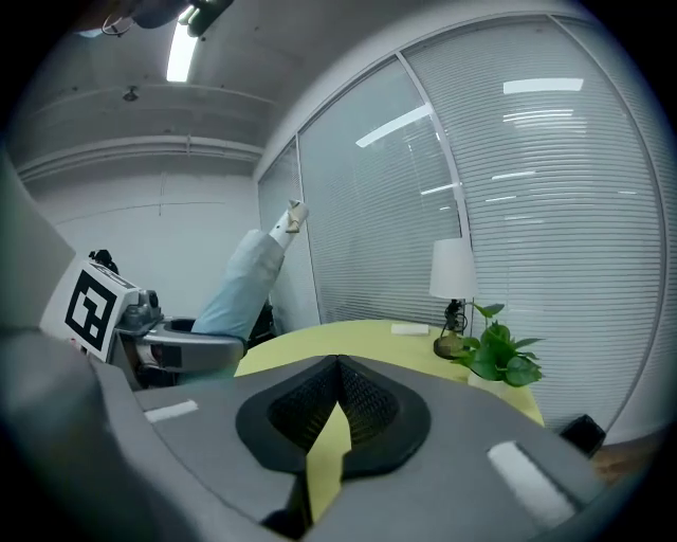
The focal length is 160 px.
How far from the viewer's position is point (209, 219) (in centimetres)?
175.5

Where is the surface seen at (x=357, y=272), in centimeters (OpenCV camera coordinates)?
(11.2, 0.0, 101.5)

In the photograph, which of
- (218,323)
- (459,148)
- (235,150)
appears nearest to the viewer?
(218,323)

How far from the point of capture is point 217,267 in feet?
5.99

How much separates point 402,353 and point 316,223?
3.468ft

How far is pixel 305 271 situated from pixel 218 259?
137.4 centimetres

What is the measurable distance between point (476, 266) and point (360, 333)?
600mm

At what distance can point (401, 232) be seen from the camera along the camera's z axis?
77.6 centimetres

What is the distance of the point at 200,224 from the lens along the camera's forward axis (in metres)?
1.68

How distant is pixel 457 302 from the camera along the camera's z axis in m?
0.44

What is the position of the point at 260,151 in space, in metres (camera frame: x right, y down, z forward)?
(-1.094, -1.681, 1.782)

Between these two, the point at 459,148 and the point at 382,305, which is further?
the point at 382,305

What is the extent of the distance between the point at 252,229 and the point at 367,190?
1.88 meters

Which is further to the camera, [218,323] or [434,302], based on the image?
[434,302]

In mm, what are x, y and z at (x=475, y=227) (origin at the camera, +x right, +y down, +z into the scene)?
(568, -191, 536)

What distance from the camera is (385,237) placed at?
2.766 feet

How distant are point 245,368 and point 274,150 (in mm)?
2176

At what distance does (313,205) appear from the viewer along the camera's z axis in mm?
1217

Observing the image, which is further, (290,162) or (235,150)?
(235,150)

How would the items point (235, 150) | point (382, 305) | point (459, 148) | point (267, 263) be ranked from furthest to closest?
point (235, 150)
point (382, 305)
point (459, 148)
point (267, 263)

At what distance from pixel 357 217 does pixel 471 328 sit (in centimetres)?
85.6

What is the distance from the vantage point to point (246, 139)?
1896mm

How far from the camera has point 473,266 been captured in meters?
0.39
